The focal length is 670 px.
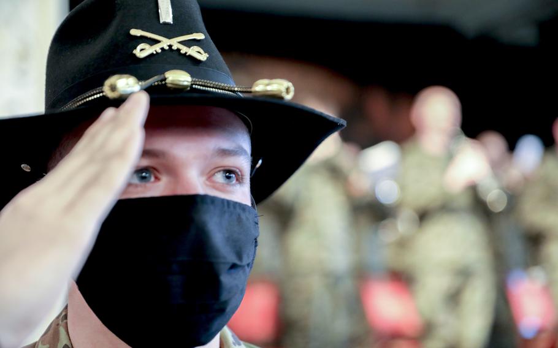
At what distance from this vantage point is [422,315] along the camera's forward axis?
4.48m

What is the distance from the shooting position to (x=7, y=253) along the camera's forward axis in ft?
2.12

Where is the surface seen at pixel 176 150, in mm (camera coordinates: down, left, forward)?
(-38, 167, 1082)

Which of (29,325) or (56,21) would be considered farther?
(56,21)

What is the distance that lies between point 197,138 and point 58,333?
17.8 inches

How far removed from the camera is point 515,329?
5082 millimetres

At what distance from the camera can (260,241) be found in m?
4.55

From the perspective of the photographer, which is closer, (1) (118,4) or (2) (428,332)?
(1) (118,4)

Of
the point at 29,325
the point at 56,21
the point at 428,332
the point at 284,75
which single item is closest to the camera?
the point at 29,325

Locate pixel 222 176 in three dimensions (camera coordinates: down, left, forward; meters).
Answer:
(0.00, 0.10, 1.16)

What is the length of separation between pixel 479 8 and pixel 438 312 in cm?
338

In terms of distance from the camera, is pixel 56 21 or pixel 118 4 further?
pixel 56 21

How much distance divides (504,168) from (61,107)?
223 inches

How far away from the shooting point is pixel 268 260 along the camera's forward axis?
4613 millimetres

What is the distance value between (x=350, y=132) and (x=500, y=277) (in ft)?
6.12

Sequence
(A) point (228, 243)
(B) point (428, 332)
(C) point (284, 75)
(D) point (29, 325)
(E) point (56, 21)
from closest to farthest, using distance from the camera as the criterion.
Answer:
(D) point (29, 325) → (A) point (228, 243) → (E) point (56, 21) → (B) point (428, 332) → (C) point (284, 75)

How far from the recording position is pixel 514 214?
5.58 metres

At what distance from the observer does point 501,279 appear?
5.30 meters

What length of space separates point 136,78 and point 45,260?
49cm

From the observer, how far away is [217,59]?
1218 millimetres

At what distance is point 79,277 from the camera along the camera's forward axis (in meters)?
1.07

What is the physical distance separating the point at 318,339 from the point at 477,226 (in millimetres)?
1339

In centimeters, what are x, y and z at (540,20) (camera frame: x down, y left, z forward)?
(-158, -269, 685)
